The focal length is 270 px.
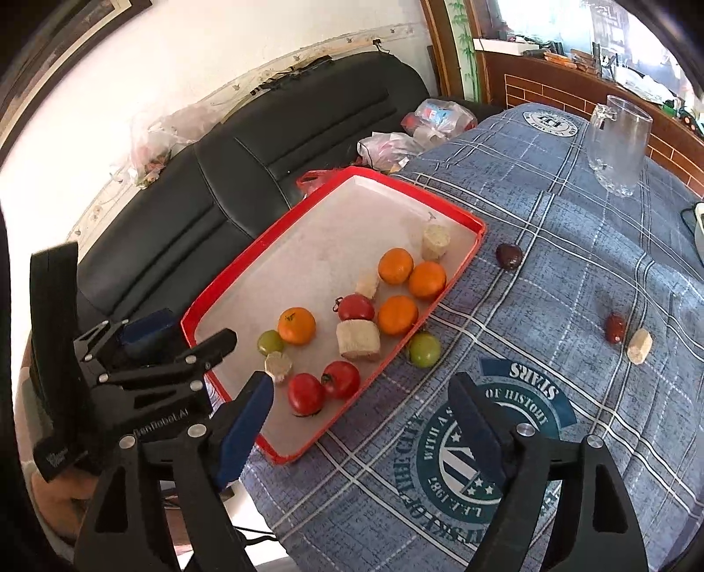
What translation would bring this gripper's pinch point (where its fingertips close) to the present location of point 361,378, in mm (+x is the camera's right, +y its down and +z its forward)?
(1, 27, 92)

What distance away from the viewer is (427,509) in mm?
159

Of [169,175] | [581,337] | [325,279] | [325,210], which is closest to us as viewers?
[581,337]

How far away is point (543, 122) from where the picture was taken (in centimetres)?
36.0

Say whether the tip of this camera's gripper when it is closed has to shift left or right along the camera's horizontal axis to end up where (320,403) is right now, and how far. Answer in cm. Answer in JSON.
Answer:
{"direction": "left", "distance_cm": 3.2}

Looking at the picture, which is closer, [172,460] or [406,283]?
[172,460]

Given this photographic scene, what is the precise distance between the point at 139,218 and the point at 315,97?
0.768 m

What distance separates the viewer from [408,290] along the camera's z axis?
255mm

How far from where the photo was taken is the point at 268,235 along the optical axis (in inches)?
12.00

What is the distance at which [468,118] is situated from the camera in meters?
0.767

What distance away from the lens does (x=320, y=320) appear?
0.261 m

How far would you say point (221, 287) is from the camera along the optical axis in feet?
0.954

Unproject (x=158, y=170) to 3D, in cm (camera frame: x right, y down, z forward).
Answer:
(-71.7, -47.5, 68.5)

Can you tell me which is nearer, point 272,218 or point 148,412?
point 148,412

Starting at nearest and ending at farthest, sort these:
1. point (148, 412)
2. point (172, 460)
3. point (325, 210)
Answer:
point (172, 460), point (148, 412), point (325, 210)

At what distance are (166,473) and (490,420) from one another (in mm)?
106

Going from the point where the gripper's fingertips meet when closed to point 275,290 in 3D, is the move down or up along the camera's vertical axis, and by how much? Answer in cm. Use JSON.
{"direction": "up", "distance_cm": 5.0}

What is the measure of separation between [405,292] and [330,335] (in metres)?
0.081

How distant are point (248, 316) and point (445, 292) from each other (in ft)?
0.670

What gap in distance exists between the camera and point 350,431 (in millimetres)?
206

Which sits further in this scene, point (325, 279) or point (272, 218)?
point (272, 218)

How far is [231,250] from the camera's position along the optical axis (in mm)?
846

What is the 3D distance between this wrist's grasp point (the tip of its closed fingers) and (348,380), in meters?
0.077

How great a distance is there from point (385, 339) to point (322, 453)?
0.113m

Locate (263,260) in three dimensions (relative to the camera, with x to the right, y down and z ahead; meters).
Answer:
(-0.116, -0.052, 0.313)

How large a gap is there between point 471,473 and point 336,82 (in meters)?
1.180

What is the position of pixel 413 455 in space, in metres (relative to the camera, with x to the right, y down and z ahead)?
(0.043, 0.119, 0.184)
